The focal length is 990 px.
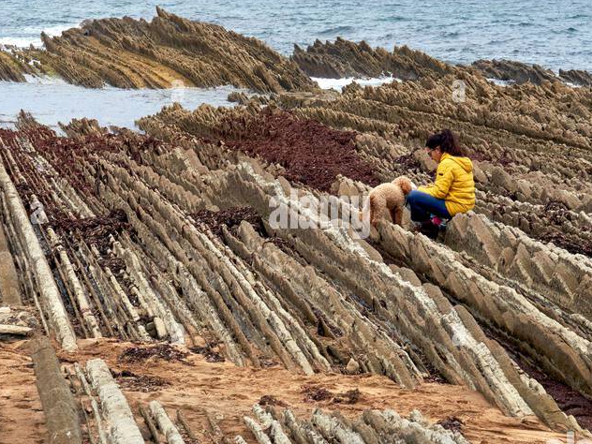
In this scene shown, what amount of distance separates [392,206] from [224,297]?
4.07 meters

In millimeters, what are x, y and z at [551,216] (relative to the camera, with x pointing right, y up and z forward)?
(4208, 84, 16199)

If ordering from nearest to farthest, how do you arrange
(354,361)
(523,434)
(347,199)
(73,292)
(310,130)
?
(523,434)
(354,361)
(73,292)
(347,199)
(310,130)

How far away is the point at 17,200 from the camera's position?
1837 centimetres

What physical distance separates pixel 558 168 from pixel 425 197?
6.19 meters

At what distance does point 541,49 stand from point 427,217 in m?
58.9

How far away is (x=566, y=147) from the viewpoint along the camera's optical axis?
2306 cm

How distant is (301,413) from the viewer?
940cm

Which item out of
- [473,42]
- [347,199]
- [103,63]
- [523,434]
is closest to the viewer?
[523,434]

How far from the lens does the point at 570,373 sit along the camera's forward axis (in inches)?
429

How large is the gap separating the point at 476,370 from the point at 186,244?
6.08 meters

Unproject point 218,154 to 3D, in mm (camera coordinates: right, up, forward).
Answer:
(-1769, 1553, 22790)

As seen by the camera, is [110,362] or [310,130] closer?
[110,362]

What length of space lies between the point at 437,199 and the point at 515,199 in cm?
307

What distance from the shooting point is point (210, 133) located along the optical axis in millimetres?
27984

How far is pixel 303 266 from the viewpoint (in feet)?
45.3

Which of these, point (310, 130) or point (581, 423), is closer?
point (581, 423)

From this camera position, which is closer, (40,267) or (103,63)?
(40,267)

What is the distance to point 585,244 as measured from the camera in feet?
48.1

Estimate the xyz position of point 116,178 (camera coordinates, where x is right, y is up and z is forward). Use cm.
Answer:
(-361, 87, 2006)

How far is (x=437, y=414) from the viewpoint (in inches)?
380

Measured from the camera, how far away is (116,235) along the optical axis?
52.8 feet

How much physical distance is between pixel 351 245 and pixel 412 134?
40.9 ft
